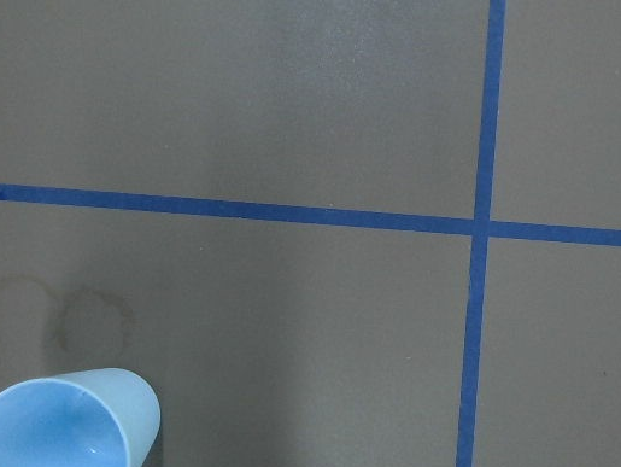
Operator: Camera distance of the point at 115,251? Roughly is fine. Say it as you would aloud.
Robot: thirty-four centimetres
Operator: Estimate how far from the lens the point at 604,273 is. Roughly is fine. Say it as you would aloud.
Robot: thirty-four centimetres
Operator: How far is the point at 399,332 from me, looking through this camera? Roughly is fine. Say it as you would aloud.
Robot: thirty-four centimetres
Operator: distance from the point at 399,332 to the point at 257,70? Roughly is fine. Say it as you would aloud.
Robot: eighteen centimetres
Operator: What's the range from the camera to the point at 257,70? Roughly is fine. Say it as you would aloud.
Robot: thirty-five centimetres
Operator: What's the range from the camera to the point at 427,432? Roughly is fine. Say it as you would aloud.
Robot: thirty-four centimetres
